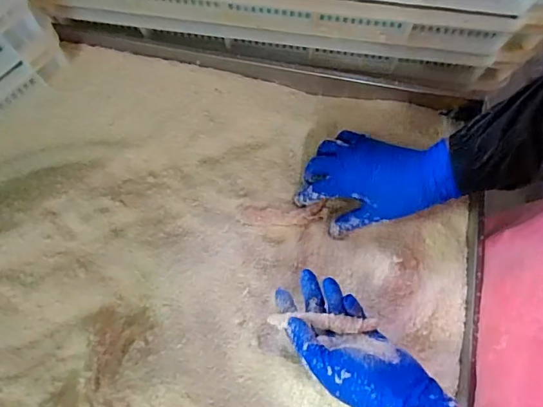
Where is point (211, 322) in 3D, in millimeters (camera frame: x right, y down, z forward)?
(-65, 128, 473)

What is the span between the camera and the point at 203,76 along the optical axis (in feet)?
1.768

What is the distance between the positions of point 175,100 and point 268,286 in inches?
10.07

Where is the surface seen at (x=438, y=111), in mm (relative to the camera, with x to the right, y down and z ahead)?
(201, -112, 530)

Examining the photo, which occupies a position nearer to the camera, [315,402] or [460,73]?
[315,402]

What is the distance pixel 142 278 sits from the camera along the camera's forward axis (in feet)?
1.679

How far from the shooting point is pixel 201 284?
1.596 ft

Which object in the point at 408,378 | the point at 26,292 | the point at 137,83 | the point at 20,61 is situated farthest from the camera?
the point at 137,83

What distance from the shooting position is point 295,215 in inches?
20.07

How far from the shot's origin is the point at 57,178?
1.782 ft

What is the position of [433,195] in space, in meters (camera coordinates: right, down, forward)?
(0.163, -0.008, 0.440)

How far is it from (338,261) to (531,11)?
313 millimetres

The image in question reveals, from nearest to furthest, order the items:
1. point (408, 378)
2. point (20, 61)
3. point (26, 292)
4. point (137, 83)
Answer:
point (408, 378) < point (20, 61) < point (26, 292) < point (137, 83)

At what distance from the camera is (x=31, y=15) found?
0.424 meters

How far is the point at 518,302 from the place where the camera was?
32.1 centimetres

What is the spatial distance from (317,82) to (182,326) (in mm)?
328

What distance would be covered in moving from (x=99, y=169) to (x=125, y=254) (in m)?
0.115

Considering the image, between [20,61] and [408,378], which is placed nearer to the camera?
[408,378]

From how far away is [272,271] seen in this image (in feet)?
1.651

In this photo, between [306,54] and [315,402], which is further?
[306,54]

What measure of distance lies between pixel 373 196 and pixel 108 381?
336mm

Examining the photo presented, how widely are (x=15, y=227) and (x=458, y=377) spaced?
50.9cm

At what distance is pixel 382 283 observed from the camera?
0.468 m
